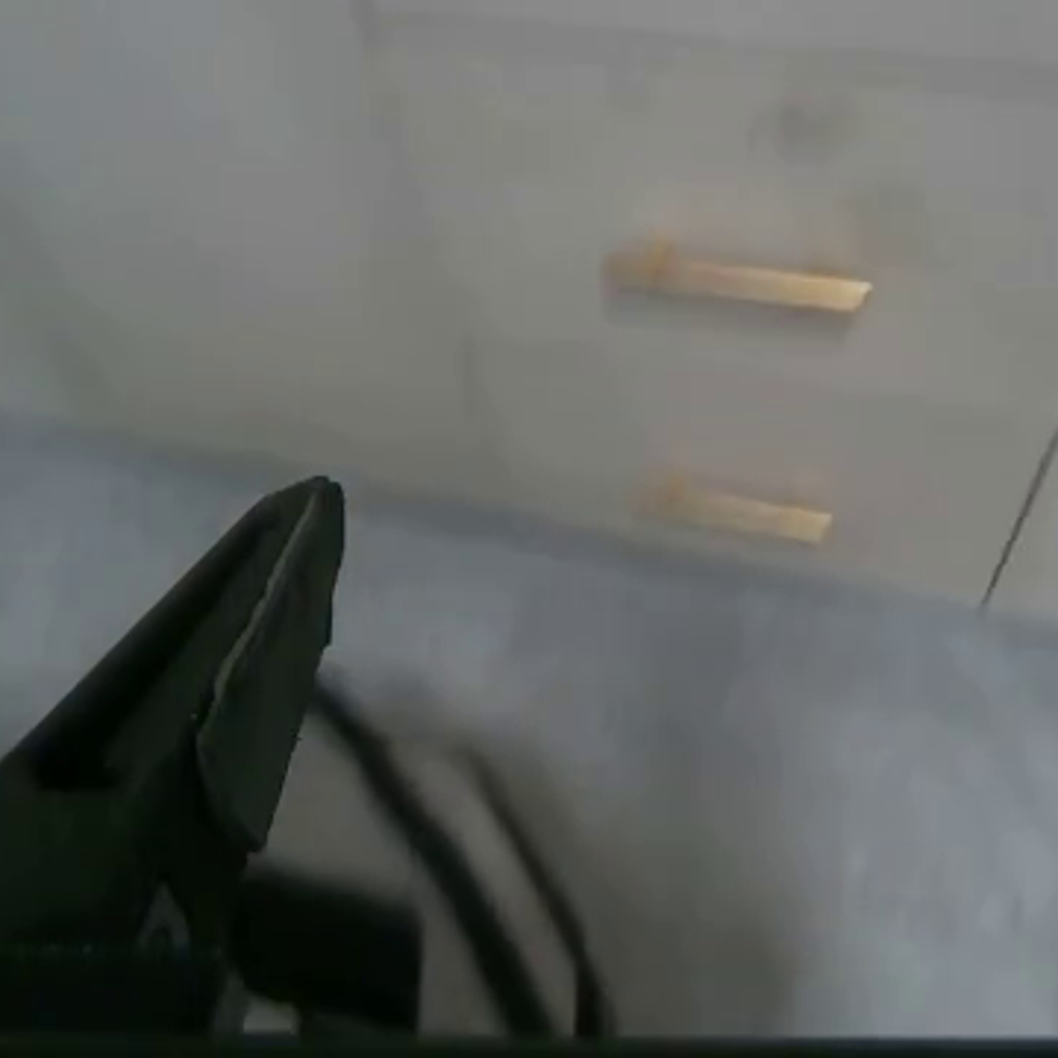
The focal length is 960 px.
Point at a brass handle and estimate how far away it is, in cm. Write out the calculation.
Pixel: (653, 268)
Endpoints: (606, 262), (869, 293)
Apparent size = sqrt((869 - 606)**2 + (293 - 262)**2) = 265 px
Physical size ~ 15.7 cm
Distance from the camera = focal length * physical size / apparent size = 960 * 15.7 / 265 = 56.9 cm
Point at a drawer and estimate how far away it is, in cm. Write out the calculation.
Pixel: (615, 424)
Endpoints: (493, 417), (1013, 513)
Apparent size = sqrt((1013 - 493)**2 + (513 - 417)**2) = 529 px
Physical size ~ 39.2 cm
Distance from the camera = focal length * physical size / apparent size = 960 * 39.2 / 529 = 71.1 cm
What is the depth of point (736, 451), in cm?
70.7
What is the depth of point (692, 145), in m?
0.502
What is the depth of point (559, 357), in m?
0.665
